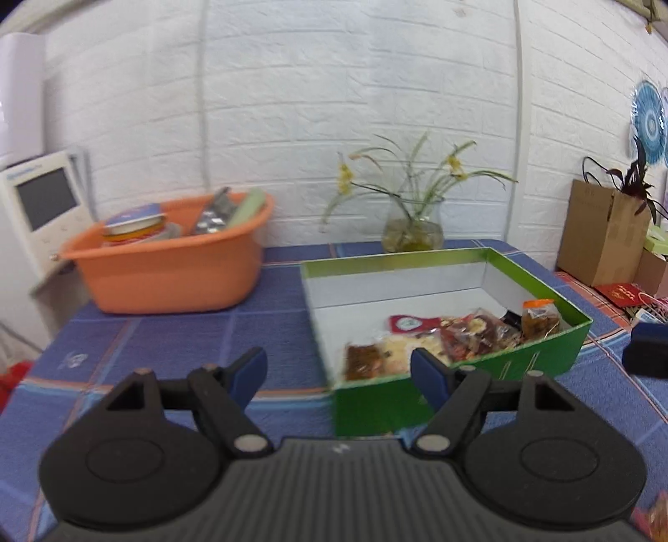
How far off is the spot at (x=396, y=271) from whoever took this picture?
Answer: From the lens, the spot at (x=396, y=271) is about 16.0 inches away.
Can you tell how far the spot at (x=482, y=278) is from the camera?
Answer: The distance between the lens and the spot at (x=482, y=278) is 17.5 inches.
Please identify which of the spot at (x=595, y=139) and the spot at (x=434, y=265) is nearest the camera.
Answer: In the depth comparison of the spot at (x=595, y=139) and the spot at (x=434, y=265), the closer one is the spot at (x=434, y=265).
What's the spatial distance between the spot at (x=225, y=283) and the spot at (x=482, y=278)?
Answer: The Euclidean distance from the spot at (x=225, y=283) to the spot at (x=482, y=278) measures 14.5 inches.
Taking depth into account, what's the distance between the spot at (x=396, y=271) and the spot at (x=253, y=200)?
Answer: Straight-line distance, the spot at (x=396, y=271) to the spot at (x=253, y=200): 8.3 inches.
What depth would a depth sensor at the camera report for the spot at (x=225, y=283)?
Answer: The estimated depth of the spot at (x=225, y=283) from the camera is 14.7 inches.
